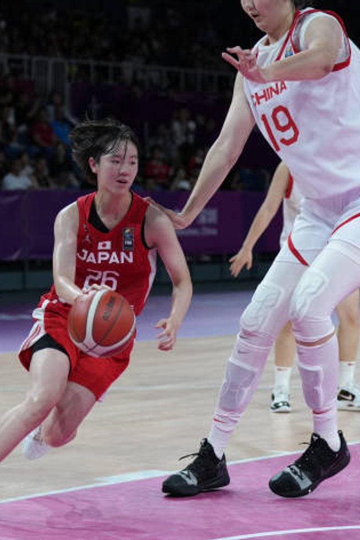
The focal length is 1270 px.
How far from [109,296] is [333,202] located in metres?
1.16

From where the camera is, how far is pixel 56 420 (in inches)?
229

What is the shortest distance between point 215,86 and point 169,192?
21.6 ft

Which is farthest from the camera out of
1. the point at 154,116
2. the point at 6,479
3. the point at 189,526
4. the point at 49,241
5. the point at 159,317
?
the point at 154,116

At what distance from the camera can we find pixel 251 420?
316 inches

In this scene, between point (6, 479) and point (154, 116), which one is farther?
point (154, 116)

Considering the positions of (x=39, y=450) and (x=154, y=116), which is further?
(x=154, y=116)

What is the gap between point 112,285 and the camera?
5937 millimetres

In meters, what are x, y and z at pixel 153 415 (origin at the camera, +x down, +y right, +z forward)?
(0.94, -0.17, 8.26)

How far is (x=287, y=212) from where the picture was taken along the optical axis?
869cm

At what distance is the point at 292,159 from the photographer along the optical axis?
5775mm

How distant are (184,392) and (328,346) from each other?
3.67 m

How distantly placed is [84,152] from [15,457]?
182cm

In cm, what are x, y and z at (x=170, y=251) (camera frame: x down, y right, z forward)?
(-9, -4, 584)

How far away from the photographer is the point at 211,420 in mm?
8004

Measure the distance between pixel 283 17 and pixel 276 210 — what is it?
2558mm

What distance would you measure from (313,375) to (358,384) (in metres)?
4.05

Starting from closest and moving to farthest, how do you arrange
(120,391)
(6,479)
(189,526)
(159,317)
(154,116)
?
(189,526) < (6,479) < (120,391) < (159,317) < (154,116)

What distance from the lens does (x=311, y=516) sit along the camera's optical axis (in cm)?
546

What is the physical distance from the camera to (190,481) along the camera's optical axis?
5.90m

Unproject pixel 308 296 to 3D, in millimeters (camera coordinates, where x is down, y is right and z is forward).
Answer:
(115, 555, 5527)

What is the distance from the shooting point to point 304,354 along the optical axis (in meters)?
5.72

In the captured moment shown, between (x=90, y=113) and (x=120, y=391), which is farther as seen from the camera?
(x=90, y=113)
